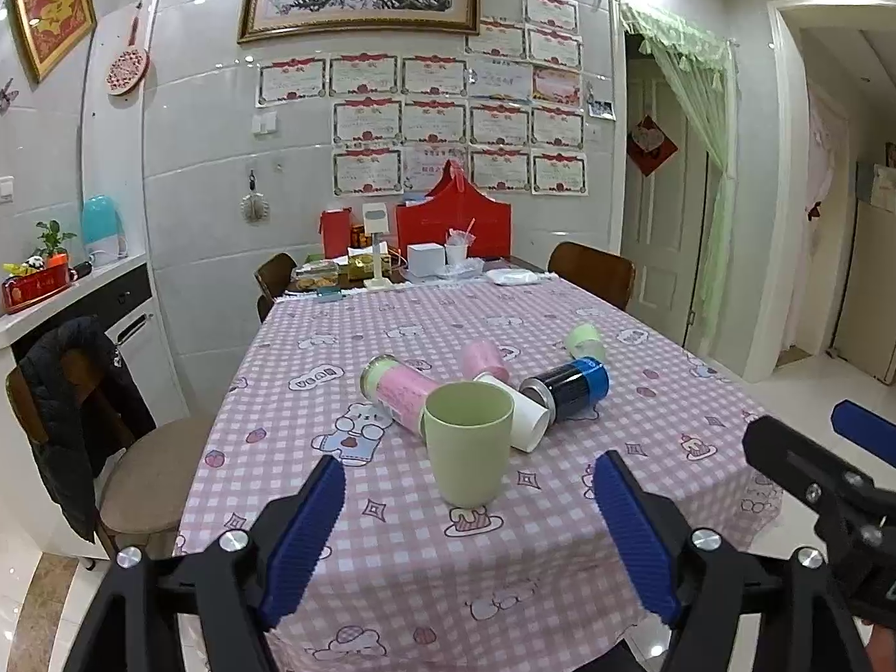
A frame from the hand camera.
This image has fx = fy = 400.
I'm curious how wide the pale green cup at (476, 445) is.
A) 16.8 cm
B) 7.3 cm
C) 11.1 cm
B
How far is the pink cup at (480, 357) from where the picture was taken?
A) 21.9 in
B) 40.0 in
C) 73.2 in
A
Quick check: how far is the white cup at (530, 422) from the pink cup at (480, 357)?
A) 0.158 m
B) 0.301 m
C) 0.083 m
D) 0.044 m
A
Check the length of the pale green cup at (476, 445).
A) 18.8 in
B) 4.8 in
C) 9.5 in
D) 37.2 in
B
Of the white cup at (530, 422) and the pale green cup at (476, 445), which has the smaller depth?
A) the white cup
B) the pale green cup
B
